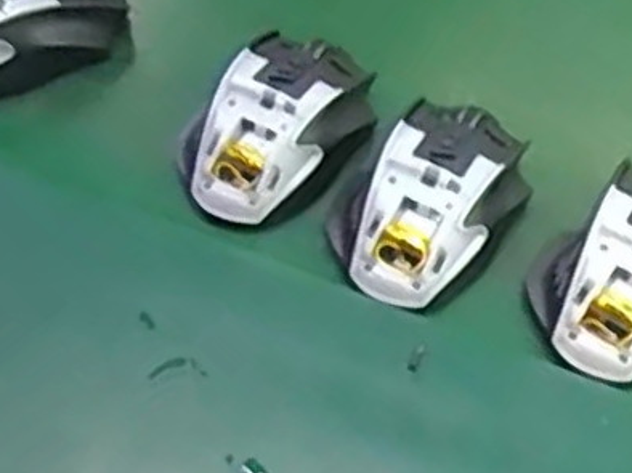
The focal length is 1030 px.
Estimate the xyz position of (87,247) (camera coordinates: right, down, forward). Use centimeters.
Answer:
(-10.4, 0.5, 46.8)

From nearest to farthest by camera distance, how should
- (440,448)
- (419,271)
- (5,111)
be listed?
(440,448) < (419,271) < (5,111)

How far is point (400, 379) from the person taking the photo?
423 mm

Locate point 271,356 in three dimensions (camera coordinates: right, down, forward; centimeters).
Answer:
(-1.8, 5.0, 42.2)

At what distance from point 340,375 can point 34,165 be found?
0.620 feet

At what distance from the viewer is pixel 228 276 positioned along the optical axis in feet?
1.494

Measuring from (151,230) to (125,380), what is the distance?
0.076 meters

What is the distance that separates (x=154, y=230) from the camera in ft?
1.538

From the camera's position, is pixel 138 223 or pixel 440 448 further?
pixel 138 223

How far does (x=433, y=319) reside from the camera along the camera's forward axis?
0.447 m

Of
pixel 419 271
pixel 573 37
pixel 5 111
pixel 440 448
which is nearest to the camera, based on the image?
pixel 440 448

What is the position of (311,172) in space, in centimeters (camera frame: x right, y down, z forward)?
(-0.2, -3.0, 47.9)

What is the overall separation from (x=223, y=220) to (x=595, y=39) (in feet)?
1.671

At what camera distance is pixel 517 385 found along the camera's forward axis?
428 millimetres

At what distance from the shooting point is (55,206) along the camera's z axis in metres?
0.481

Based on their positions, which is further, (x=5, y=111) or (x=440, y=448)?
(x=5, y=111)

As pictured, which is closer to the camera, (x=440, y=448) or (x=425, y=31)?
(x=440, y=448)

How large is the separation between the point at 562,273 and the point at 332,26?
54.1 cm

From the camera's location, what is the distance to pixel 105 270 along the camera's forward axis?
46.1cm

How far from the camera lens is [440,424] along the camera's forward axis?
0.411 meters

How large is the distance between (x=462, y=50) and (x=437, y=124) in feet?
1.583

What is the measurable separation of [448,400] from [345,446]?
0.162ft

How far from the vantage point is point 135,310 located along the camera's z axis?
44.3 centimetres
